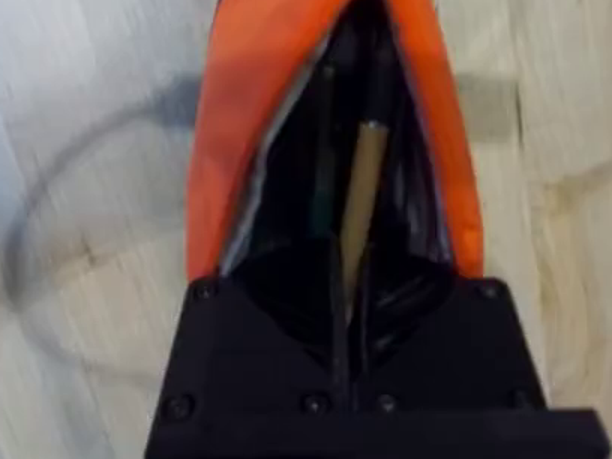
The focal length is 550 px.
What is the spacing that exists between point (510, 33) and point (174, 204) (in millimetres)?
173

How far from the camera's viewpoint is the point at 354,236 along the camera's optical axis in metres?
0.18

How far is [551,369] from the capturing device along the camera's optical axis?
0.29 m

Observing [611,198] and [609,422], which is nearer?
[611,198]

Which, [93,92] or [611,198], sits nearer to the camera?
[93,92]

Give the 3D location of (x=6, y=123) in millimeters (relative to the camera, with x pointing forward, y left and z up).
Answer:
(244, 128, 46)

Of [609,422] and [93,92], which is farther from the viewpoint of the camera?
[609,422]

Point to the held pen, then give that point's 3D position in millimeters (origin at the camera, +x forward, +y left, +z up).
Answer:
[362,197], at (182, -19, 11)

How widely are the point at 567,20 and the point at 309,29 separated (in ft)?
0.48

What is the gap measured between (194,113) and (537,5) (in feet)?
0.53

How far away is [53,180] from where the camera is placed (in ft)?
0.82

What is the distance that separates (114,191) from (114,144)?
0.069ft

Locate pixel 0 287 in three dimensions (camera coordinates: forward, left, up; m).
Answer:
(0.264, 0.139, -0.026)

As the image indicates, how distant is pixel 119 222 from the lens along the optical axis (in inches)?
10.15

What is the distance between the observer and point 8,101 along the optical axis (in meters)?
0.24

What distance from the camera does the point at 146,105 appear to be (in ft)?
0.80

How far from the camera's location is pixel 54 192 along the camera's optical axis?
0.829 feet

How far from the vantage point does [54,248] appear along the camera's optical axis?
26.0 cm
